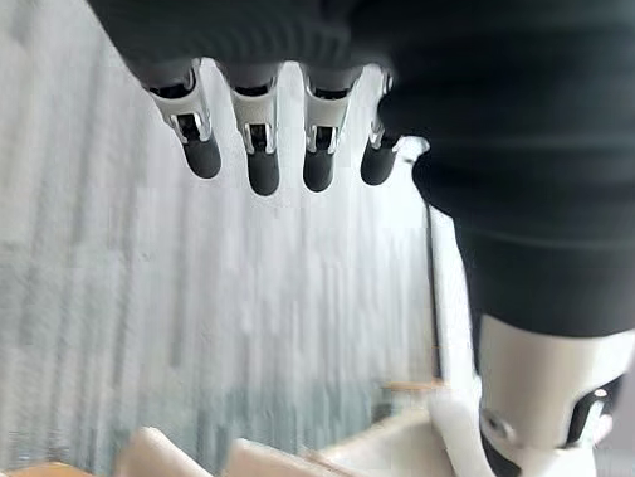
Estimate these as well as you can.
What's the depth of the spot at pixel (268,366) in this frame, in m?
1.124 meters

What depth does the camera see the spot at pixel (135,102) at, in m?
0.930 meters

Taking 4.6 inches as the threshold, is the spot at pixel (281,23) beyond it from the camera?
Nope

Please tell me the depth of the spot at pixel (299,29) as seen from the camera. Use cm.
7.2 centimeters

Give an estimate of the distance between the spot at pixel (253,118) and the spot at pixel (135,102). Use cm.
90.7 centimeters

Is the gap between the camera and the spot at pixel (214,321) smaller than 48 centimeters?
Nope

